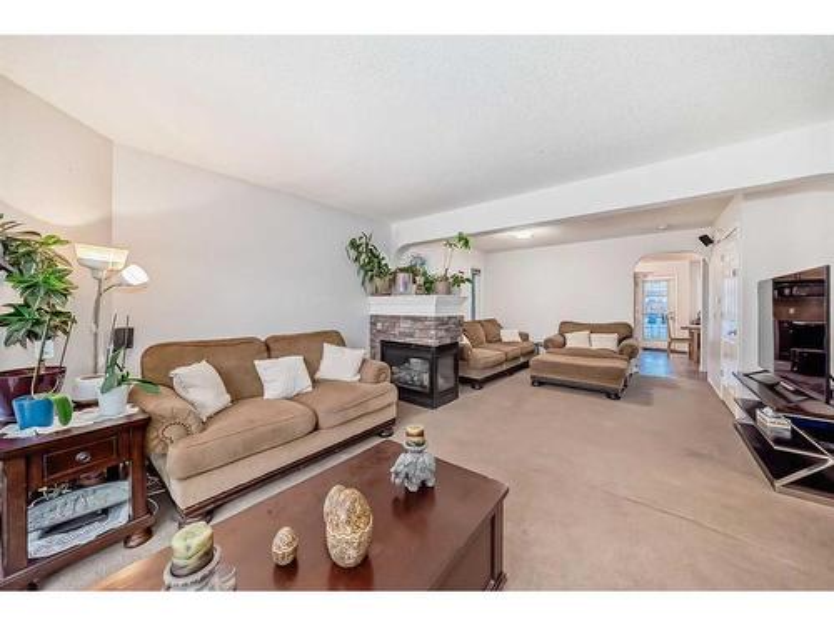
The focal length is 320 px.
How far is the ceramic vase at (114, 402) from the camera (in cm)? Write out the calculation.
Edge pixels: (114, 387), (114, 416)
Actual span: about 15.4 cm
Span in pixels = 416 - 387 = 29 px
Depth = focal length * actual span / span in pixels = 320 * 15.4 / 29 = 169.9 cm
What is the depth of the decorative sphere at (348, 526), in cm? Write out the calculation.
Edge pixels: (341, 484), (348, 568)
Actual span: about 25.9 cm
Span in pixels = sqrt((348 - 341)^2 + (568 - 484)^2) = 84 px
Depth = focal length * actual span / span in pixels = 320 * 25.9 / 84 = 98.7 cm
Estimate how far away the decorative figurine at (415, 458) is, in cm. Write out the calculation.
Edge pixels: (412, 425), (412, 492)
Actual span: about 29.6 cm
Span in pixels = 492 - 425 = 67 px
Depth = focal length * actual span / span in pixels = 320 * 29.6 / 67 = 141.4 cm
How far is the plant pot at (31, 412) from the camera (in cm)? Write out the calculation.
Edge pixels: (14, 412), (54, 412)
Actual span: about 18.2 cm
Span in pixels = 54 - 14 = 40 px
Depth = focal length * actual span / span in pixels = 320 * 18.2 / 40 = 145.6 cm
